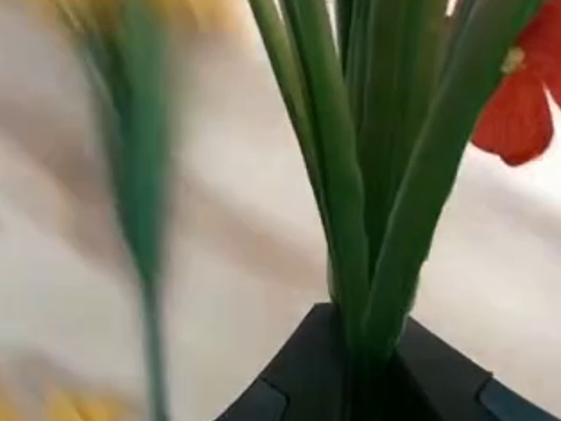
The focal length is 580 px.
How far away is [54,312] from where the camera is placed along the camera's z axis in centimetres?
27.2

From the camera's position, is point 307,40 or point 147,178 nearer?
point 307,40

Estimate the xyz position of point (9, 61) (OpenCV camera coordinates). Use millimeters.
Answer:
(-137, -76, 305)

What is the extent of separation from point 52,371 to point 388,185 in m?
0.22

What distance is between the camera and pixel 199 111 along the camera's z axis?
0.986 feet

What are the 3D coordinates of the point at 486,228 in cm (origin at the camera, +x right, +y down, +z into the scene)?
(10.4, 0.9, 28.8)

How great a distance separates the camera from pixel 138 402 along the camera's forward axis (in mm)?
262

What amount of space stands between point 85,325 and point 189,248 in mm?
59

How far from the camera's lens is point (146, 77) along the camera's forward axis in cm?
29.5

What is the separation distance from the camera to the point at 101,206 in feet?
0.94

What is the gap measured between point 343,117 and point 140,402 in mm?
209

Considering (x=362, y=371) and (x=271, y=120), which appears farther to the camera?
(x=271, y=120)

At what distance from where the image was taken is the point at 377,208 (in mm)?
100

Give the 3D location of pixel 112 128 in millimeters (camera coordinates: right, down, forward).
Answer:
(-84, -41, 297)

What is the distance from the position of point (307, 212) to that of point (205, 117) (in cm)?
7.1

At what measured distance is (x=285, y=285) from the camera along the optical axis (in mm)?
278

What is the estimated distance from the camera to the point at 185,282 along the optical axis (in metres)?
0.28

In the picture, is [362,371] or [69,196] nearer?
[362,371]

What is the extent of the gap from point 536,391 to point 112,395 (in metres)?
0.20

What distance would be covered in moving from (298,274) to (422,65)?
19.3 cm

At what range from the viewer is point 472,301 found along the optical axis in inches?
10.94
